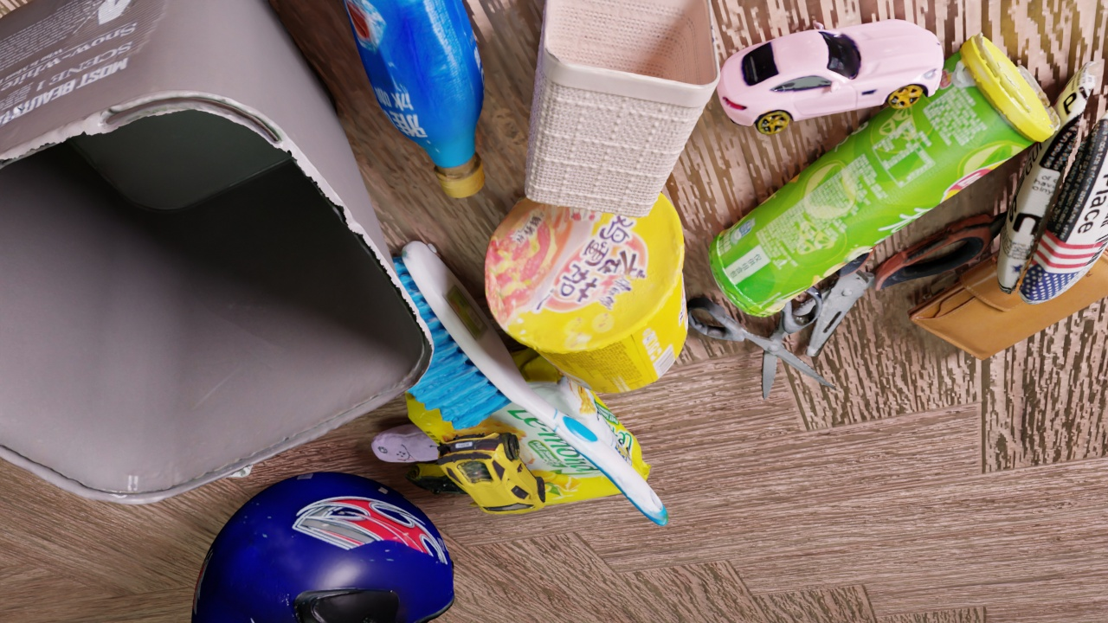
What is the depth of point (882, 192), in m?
0.477
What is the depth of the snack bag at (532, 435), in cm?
77.0
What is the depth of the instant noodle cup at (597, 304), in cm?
56.3
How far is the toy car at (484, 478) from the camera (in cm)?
74.4
